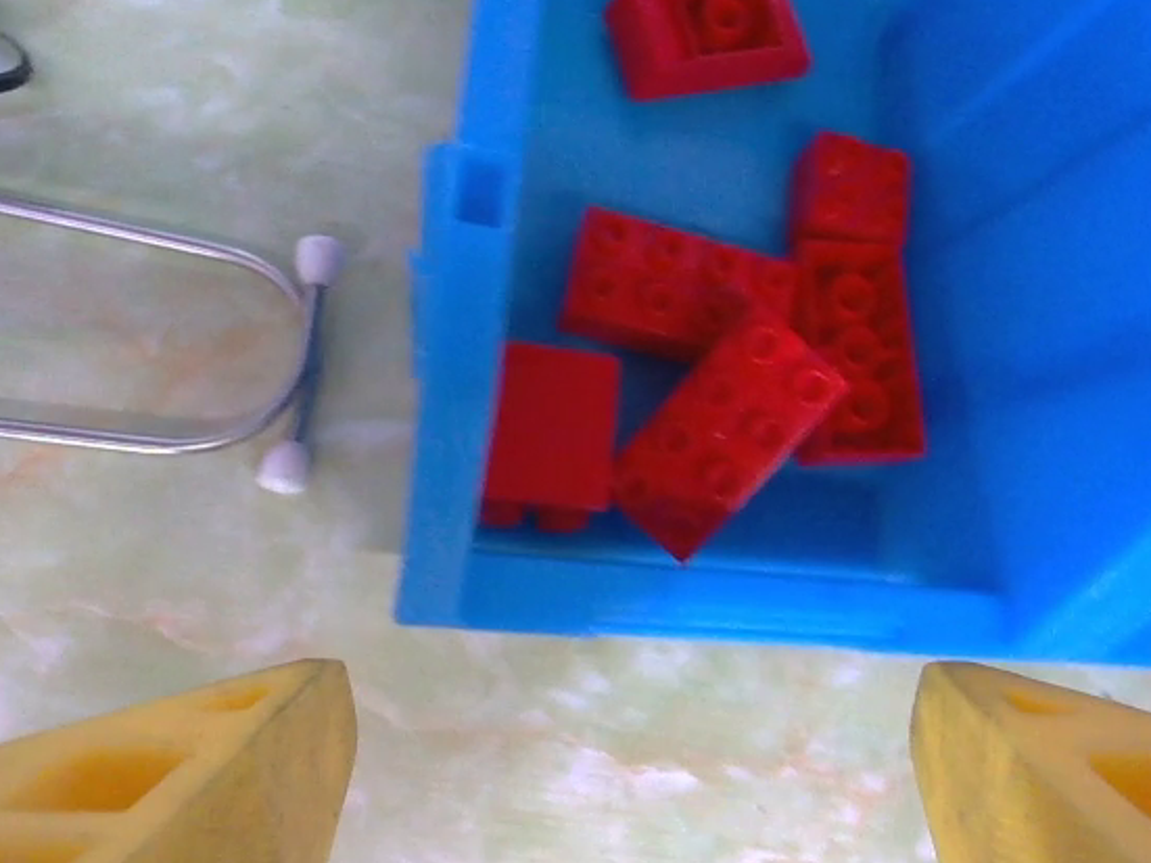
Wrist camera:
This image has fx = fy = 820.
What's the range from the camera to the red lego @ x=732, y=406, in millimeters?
About 205 mm
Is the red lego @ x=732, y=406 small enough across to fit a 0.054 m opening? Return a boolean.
True
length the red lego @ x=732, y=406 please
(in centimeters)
About 6.2 cm
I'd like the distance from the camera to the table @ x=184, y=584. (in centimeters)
About 20.2 cm
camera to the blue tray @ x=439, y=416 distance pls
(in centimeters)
About 12.3 cm
